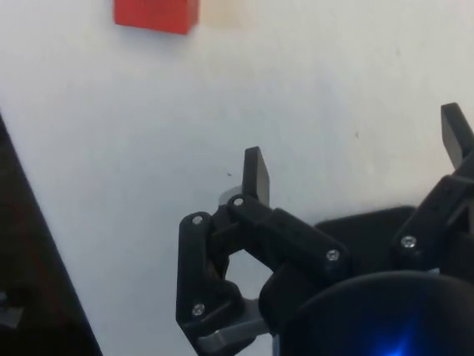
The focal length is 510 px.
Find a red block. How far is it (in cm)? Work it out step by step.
Pixel: (168, 16)
Edges: (114, 17), (198, 17)
Apparent size = 198 − 114 = 84 px
True size ≈ 5.8 cm
Distance from the camera = focal length × true size / apparent size = 510 × 5.8 / 84 = 35.2 cm
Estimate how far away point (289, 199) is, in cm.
44.9
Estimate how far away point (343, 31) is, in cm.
38.0
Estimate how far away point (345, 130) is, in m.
0.417
